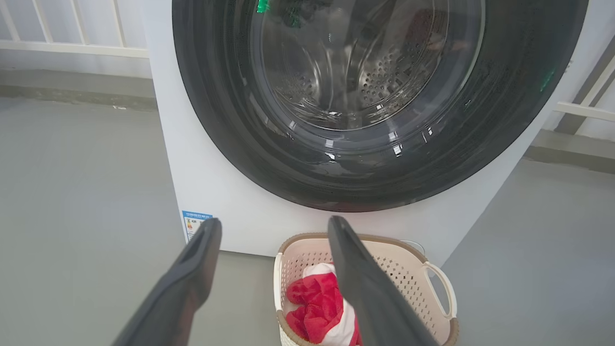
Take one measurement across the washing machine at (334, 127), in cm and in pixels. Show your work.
Physical size ~ 58.9 cm
Opposite edges: (162, 127), (539, 127)
Apparent size = 539 - 162 = 377 px
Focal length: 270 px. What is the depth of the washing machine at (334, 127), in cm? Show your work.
Distance from the camera = focal length * physical size / apparent size = 270 * 58.9 / 377 = 42.2 cm
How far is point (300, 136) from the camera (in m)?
0.445
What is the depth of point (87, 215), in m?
0.705
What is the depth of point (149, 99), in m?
1.107
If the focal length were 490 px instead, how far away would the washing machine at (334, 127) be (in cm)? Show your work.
Distance from the camera = focal length * physical size / apparent size = 490 * 58.9 / 377 = 76.6 cm
